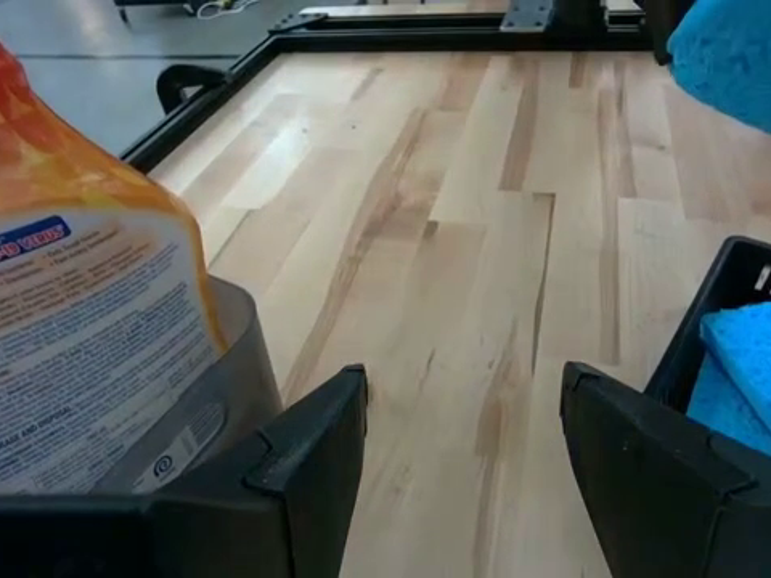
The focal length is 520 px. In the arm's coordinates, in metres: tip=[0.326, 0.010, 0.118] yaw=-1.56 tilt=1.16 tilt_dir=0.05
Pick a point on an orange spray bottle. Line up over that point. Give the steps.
Orange spray bottle: at (37, 305)
Spot straight below the gripper: below the image
Error right in the image ≈ -0.128 m
Error up in the image ≈ 0.044 m
Image right, in the arm's axes = (cos(yaw), sin(yaw)) = (cos(-1.56), sin(-1.56)) = (0.011, -1.000)
Image up, in the arm's axes = (-sin(yaw), cos(yaw)) = (1.000, 0.011)
Move = error right * image right + error up * image up = -0.128 * (0.011, -1.000) + 0.044 * (1.000, 0.011) = (0.043, 0.128) m
Goal = tip + move = (0.326, 0.010) + (0.043, 0.128) = (0.369, 0.138) m
Distance to move = sqrt(0.043^2 + 0.128^2) = 0.135 m
Lined up before moving (within 0.02 m)? 0.135 >= 0.02, so no
